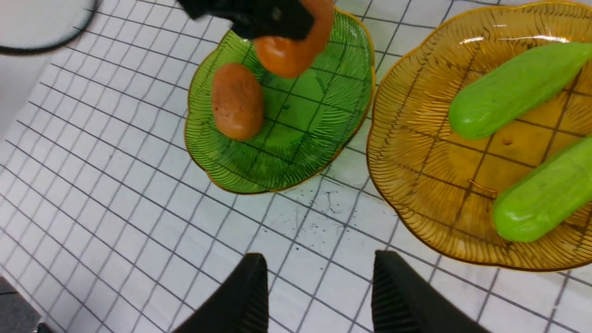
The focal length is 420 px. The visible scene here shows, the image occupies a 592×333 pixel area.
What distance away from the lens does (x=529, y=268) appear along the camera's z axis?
1.066ft

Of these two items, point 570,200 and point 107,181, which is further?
point 107,181

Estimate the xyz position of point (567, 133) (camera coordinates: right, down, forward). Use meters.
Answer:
(0.235, -0.036, 0.377)

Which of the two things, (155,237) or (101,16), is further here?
(101,16)

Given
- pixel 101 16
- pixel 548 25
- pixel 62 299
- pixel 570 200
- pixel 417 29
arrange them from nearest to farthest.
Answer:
pixel 570 200
pixel 548 25
pixel 417 29
pixel 62 299
pixel 101 16

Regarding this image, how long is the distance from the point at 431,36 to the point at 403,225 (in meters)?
0.192

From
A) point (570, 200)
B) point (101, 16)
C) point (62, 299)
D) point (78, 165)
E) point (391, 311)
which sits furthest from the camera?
point (101, 16)

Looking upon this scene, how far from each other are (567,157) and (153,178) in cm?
48.1

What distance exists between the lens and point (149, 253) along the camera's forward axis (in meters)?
0.537

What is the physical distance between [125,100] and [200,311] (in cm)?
64.3

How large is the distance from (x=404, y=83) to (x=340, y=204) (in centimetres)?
14.4

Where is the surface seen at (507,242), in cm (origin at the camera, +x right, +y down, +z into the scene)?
(17.5, 5.9, 36.5)

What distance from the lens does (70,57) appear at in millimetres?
764

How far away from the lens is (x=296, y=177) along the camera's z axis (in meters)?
0.466

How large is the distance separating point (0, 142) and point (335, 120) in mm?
661

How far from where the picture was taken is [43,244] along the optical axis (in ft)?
2.065

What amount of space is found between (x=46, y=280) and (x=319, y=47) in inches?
20.28

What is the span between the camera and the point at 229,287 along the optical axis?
96mm

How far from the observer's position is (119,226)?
574mm

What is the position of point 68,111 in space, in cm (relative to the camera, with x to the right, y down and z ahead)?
(-39.8, -10.6, 71.1)

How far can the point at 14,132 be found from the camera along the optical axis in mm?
763

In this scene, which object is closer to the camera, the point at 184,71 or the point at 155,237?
the point at 155,237

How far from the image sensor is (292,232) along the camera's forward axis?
461mm
